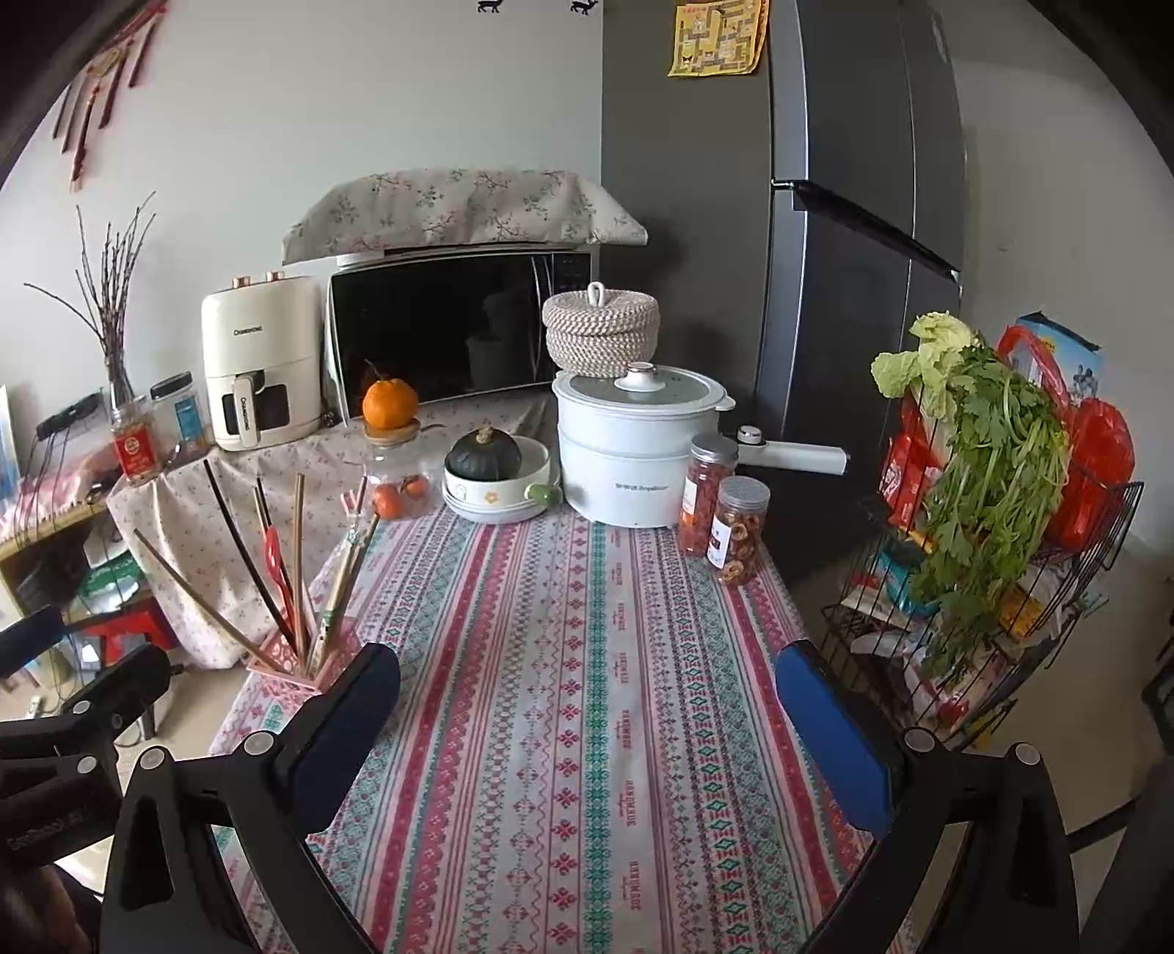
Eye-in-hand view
Prompt: will need to grip the dark squash at (483, 455), how wide is it
(Unit: meters) Answer in a sentence.
Response: In reality, the dark squash at (483, 455) is 0.100 m wide.

Prompt: The dark squash at (483, 455) — depth, in meters? Answer in a sentence.
Response: The camera sees the dark squash at (483, 455) at a depth of 0.591 m.

Prompt: Give me the direct distance from the dark squash at (483, 455) to the bamboo chopstick at (234, 634). (Unit: meters) Answer in a sentence.
Response: The actual distance between the dark squash at (483, 455) and the bamboo chopstick at (234, 634) is close to 0.401 m.

